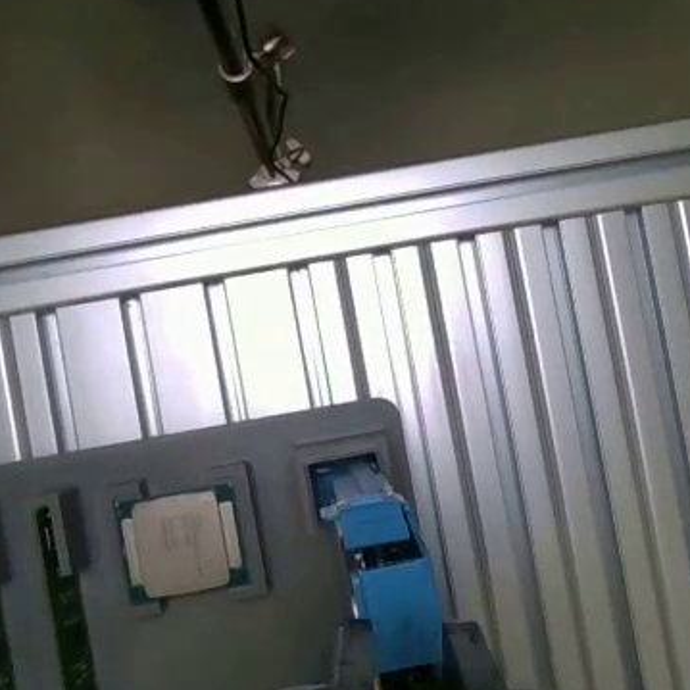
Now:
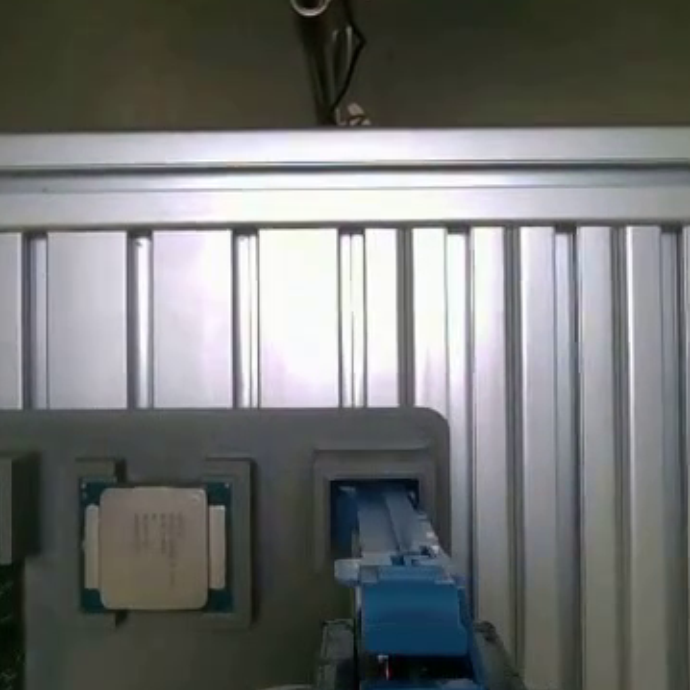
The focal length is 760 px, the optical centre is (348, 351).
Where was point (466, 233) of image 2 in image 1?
[388, 254]
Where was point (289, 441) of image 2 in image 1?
[274, 442]
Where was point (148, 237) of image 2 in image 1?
[136, 299]
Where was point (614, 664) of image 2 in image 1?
[561, 576]
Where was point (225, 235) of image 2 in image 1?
[198, 287]
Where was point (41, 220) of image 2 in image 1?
[47, 299]
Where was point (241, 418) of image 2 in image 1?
[232, 430]
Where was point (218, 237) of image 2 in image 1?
[192, 290]
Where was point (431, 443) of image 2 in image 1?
[385, 424]
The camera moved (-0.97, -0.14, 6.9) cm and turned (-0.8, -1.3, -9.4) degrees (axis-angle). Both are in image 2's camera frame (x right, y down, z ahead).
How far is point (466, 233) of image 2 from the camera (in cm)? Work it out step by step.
Same point in image 1: (388, 254)
Lens distortion: small
Corrected for the turn = (388, 254) rotated by (0.8, 1.3, 9.4) degrees = (422, 252)
Parallax in x = 422 − 466 = -44 px
Pixels from centre = 422 − 348 = 74 px
Depth = (focal length × move right − pixels from centre × move ahead) ÷ parallax = (760 × (-0.97) − 74 × 6.9) ÷ (-44) = (-737.2 − 510.6) ÷ (-44) = -1247.8 ÷ (-44) = 28.4 cm
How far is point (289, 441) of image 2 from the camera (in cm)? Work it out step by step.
Same point in image 1: (274, 442)
Lens distortion: small
Corrected for the turn = (274, 442) rotated by (0.8, 1.3, 9.4) degrees = (278, 419)
Parallax in y = 419 − 441 = -22 px
Pixels from centre = 419 − 351 = 68 px
Depth = (focal length × move down − pixels from centre × move ahead) ÷ parallax = (760 × (-0.14) − 68 × 6.9) ÷ (-22) = (-106.4 − 469.2) ÷ (-22) = -575.6 ÷ (-22) = 26.2 cm
